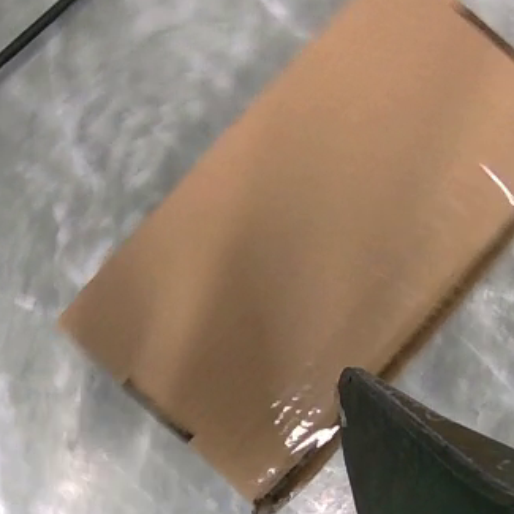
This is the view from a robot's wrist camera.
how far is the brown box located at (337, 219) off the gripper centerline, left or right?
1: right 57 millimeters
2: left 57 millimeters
1
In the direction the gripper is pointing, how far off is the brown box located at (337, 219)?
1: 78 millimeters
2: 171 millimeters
1
